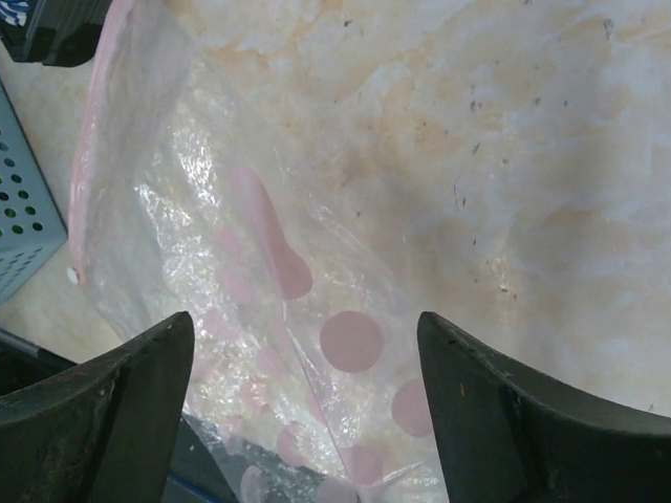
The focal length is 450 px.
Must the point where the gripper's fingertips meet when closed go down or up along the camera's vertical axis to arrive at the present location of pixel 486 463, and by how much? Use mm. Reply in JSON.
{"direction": "down", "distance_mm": 21}

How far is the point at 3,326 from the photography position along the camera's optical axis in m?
0.508

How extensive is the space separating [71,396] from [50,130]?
1.212 feet

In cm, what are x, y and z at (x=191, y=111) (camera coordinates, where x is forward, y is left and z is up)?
(27.9, 9.0, 8.7)

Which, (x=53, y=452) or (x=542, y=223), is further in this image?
(x=542, y=223)

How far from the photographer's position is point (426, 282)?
224mm

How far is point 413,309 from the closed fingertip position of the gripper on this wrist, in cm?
9.6

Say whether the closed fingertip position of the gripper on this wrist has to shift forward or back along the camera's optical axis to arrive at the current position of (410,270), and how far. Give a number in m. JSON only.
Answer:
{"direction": "forward", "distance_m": 0.078}

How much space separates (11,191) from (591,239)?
1.338 ft

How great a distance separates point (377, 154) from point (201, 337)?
189mm

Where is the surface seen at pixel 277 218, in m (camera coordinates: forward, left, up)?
(0.263, 0.034, 0.019)

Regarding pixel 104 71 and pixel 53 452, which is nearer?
pixel 53 452

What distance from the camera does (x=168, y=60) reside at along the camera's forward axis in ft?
0.915

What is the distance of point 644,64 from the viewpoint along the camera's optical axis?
16.3 centimetres

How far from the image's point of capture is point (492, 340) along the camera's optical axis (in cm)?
21.3

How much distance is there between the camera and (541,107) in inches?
7.16

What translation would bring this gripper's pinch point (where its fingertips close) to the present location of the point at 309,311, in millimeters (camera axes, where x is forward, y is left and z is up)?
(118, 5, -14)

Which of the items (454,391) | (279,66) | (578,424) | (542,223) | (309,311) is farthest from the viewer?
(309,311)

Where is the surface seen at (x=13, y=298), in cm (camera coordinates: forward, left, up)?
(47.7, 35.3, -5.1)

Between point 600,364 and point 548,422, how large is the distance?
147 mm

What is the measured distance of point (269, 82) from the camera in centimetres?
24.4

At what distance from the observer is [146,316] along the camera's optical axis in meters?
0.353

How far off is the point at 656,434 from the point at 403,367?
197 millimetres

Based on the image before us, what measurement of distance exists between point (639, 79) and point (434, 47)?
7.8 centimetres

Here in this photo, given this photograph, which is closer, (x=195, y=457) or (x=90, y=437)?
(x=90, y=437)

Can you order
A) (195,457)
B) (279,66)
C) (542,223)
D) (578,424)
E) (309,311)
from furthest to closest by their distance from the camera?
1. (195,457)
2. (309,311)
3. (279,66)
4. (542,223)
5. (578,424)

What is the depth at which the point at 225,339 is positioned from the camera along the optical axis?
30.9cm
